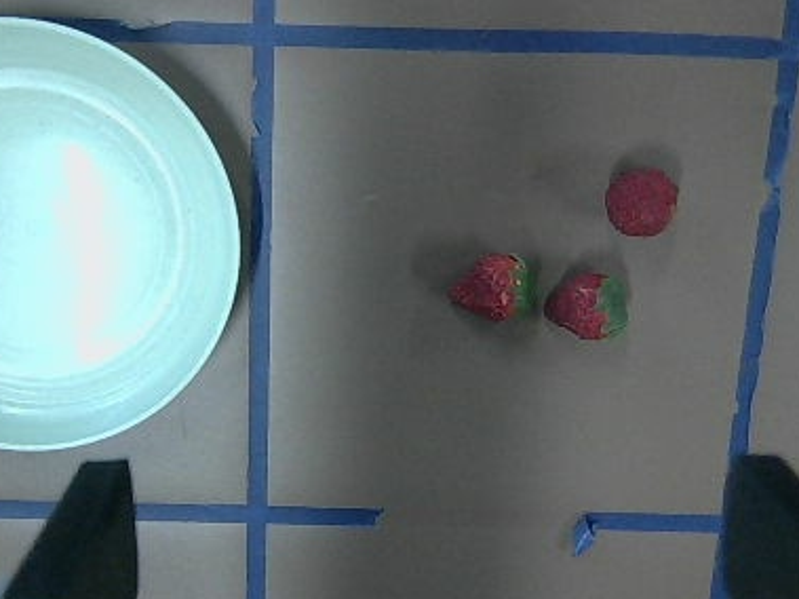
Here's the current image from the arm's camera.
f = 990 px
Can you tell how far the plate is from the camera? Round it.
45 centimetres, roughly.
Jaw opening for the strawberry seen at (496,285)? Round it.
Probably around 3 centimetres.
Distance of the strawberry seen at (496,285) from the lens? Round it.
Around 44 centimetres.
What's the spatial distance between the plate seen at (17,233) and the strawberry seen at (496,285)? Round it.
approx 22 centimetres
